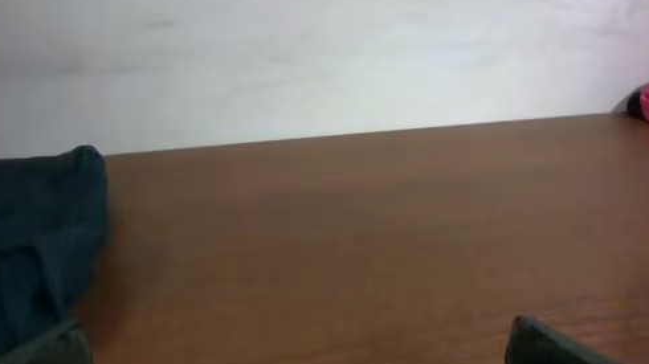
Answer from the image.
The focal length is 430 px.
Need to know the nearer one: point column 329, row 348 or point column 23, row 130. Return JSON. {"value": "point column 329, row 348"}
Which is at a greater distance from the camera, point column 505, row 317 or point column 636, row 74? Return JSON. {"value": "point column 636, row 74"}
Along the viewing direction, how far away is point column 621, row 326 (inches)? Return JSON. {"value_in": 13}
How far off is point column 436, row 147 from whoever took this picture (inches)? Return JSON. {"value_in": 24}
